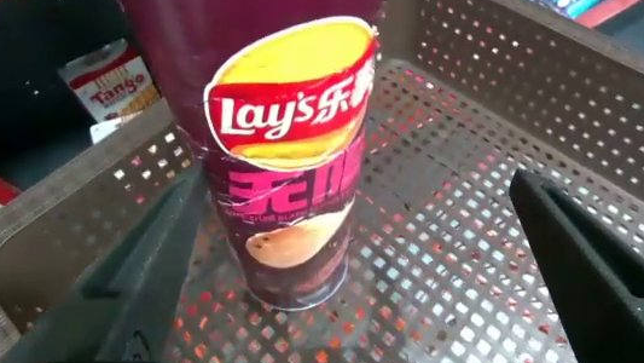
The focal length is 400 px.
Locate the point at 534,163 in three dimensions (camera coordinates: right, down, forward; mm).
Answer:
(159, -13, 288)

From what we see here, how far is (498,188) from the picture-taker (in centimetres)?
28.0

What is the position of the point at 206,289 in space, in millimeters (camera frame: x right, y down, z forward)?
(-72, 67, 245)

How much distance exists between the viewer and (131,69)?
55.0 centimetres

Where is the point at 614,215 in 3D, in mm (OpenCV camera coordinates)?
(203, 24, 264)

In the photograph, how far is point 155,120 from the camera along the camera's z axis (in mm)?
219

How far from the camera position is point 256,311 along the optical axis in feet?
0.778

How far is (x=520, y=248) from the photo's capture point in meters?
0.256

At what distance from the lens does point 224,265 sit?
0.830 ft

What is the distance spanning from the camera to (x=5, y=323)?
0.164m

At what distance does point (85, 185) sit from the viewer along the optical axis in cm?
20.0

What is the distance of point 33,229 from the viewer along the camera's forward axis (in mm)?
191
